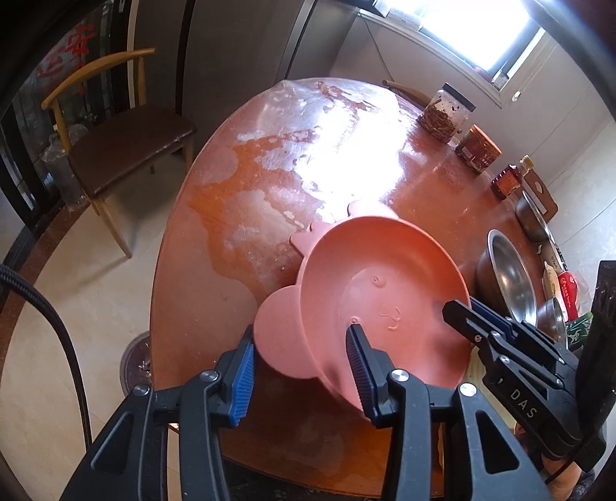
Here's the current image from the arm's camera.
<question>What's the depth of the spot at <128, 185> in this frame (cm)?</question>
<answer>92.8cm</answer>
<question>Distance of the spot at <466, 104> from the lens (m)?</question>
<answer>0.338m</answer>
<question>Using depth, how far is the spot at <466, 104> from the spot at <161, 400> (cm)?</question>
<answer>64.9cm</answer>
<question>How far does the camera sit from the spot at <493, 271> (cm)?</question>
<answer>18.5cm</answer>
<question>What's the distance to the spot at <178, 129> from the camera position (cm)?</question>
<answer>63.3cm</answer>
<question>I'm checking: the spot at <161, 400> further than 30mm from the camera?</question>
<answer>yes</answer>
